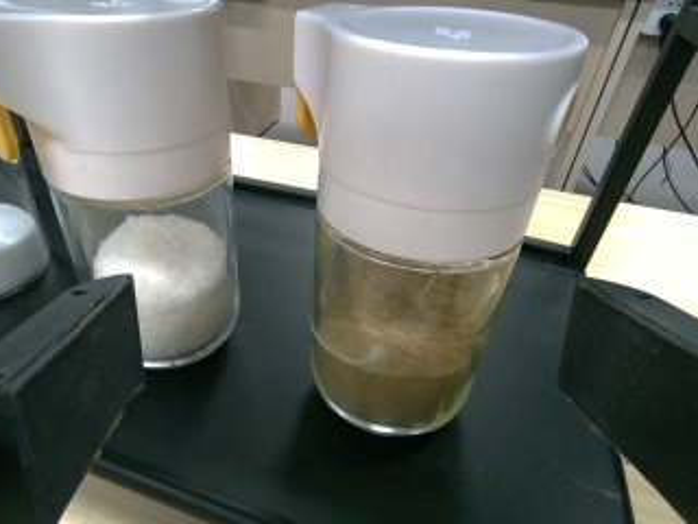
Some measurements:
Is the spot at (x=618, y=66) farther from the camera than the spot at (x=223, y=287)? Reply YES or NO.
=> YES
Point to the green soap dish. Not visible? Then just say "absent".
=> absent
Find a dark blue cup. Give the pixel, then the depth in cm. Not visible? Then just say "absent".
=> absent
